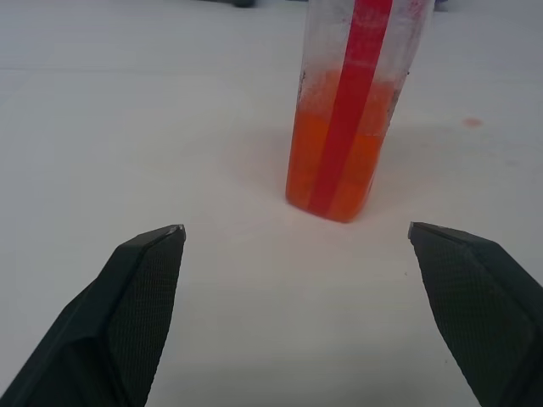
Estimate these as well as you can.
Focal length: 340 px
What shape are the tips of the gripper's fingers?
They are wedge-shaped, narrowing to a blunt point.
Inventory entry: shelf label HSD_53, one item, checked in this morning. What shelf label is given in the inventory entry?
The shelf label is HSD_53.
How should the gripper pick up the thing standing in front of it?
Grip its sides gently, keeping it upright.
Which of the spot at pixel (x=379, y=50) and the spot at pixel (x=354, y=153) is at the greater distance from the camera? Answer in JSON.
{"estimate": "spot at pixel (x=354, y=153)"}
How far are the spot at pixel (x=446, y=273) and the bottle at (x=349, y=127) from each other, in cm? Answer in JSON.
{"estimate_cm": 8.4}
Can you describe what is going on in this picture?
Two dark gripper fingers reach over a pale, smooth surface towards a clear container partly filled with orange contents. A red stripe runs down the container's side, and its top is out of view. There is a small reddish mark on the surface to its right.
